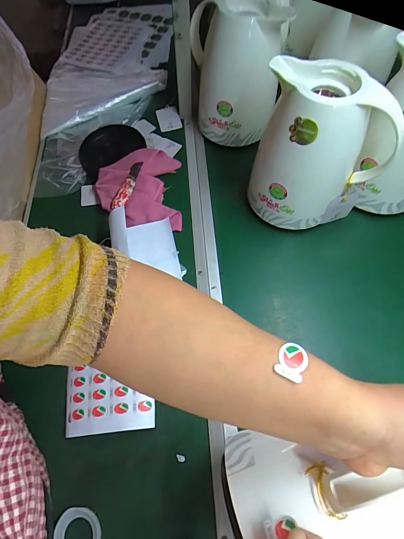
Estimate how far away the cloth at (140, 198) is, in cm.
62.3
